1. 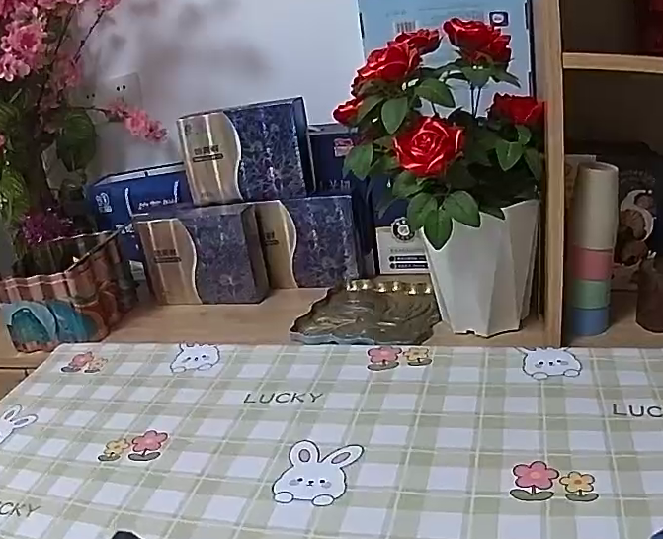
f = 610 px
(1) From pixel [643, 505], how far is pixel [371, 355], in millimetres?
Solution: 394 millimetres
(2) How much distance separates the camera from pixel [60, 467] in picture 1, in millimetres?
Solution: 617 millimetres
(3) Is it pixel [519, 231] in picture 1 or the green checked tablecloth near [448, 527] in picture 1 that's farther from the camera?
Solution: pixel [519, 231] in picture 1
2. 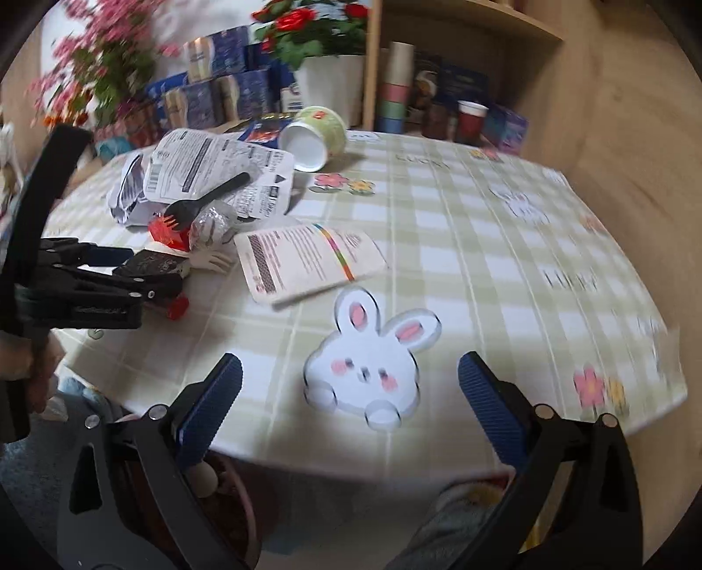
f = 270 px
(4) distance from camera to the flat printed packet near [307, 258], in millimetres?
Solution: 202 millimetres
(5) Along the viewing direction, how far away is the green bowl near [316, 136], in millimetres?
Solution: 297 millimetres
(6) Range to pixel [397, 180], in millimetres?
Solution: 333 millimetres
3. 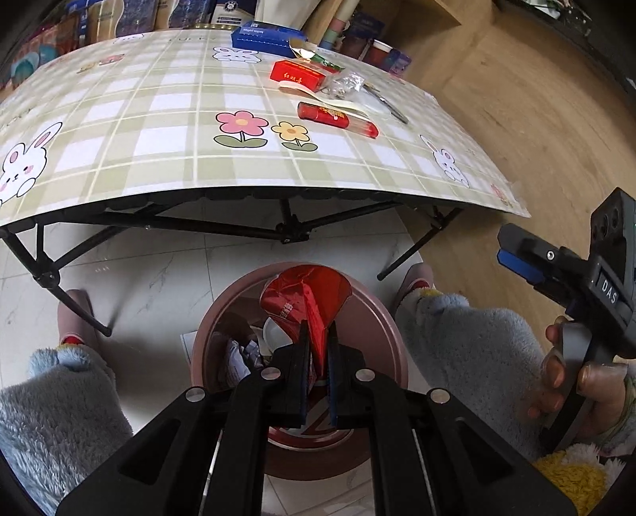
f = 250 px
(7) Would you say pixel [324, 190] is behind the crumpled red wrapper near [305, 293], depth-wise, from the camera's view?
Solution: yes
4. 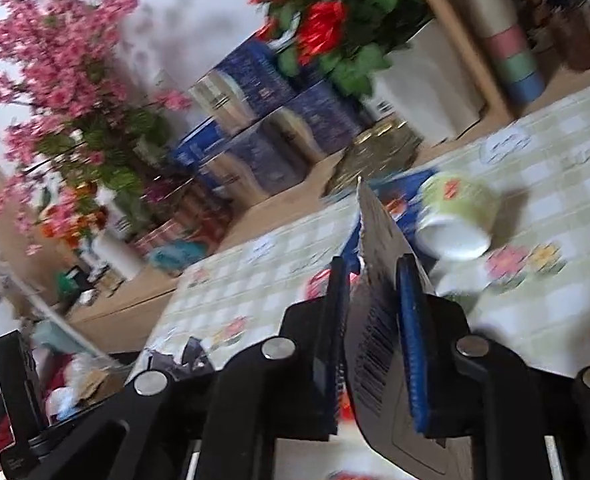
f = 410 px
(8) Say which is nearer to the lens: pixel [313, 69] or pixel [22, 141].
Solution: pixel [313, 69]
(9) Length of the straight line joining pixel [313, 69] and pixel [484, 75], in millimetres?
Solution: 445 millimetres
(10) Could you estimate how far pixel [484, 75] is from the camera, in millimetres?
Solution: 502 millimetres
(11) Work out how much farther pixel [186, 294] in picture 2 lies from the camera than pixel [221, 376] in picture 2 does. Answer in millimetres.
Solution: 104 millimetres
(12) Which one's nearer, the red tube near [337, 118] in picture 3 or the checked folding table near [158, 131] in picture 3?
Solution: the checked folding table
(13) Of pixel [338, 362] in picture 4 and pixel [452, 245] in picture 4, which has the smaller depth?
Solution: pixel [338, 362] in picture 4
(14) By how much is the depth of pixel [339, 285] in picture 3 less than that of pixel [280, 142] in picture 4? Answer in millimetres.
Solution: 806 millimetres
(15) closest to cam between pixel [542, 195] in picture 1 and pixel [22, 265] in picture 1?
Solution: pixel [542, 195] in picture 1
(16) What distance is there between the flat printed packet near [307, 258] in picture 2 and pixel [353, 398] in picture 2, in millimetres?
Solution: 107 millimetres
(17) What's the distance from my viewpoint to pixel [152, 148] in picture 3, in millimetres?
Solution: 117 millimetres
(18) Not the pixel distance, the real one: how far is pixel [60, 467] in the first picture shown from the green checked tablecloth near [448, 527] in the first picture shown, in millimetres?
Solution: 435 millimetres
